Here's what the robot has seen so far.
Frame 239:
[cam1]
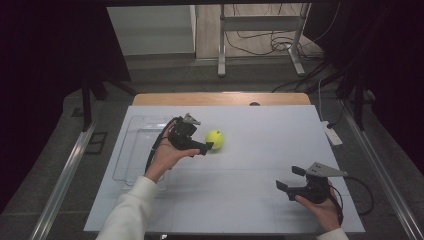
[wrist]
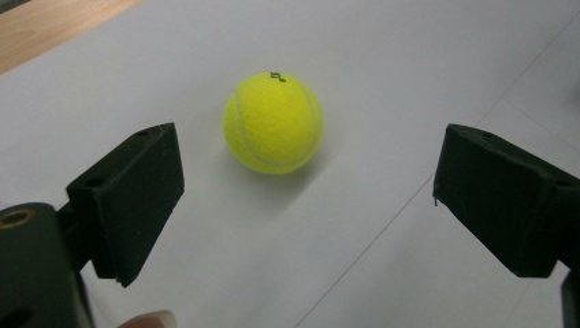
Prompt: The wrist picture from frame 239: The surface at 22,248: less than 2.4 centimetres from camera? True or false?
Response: False.

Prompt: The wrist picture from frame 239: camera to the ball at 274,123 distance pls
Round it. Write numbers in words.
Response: Seventeen centimetres.

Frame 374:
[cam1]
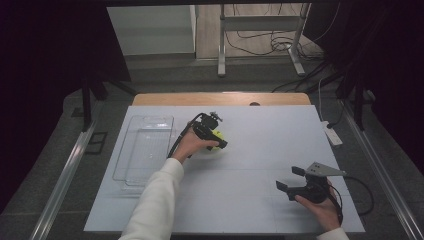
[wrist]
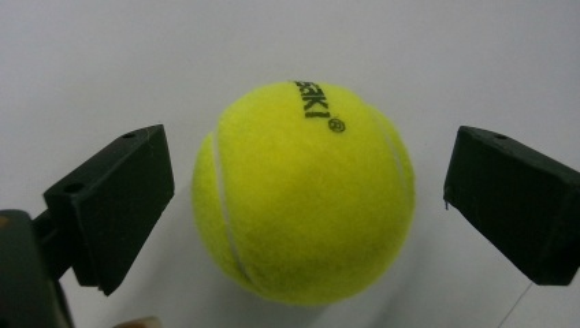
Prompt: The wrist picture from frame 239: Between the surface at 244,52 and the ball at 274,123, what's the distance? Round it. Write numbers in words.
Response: Thirteen centimetres.

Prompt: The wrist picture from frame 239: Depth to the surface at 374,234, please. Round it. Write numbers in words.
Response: Twenty-one centimetres.

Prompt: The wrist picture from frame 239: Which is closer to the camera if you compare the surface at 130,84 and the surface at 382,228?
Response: The surface at 382,228.

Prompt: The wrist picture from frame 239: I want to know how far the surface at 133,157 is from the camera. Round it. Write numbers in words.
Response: Seven centimetres.

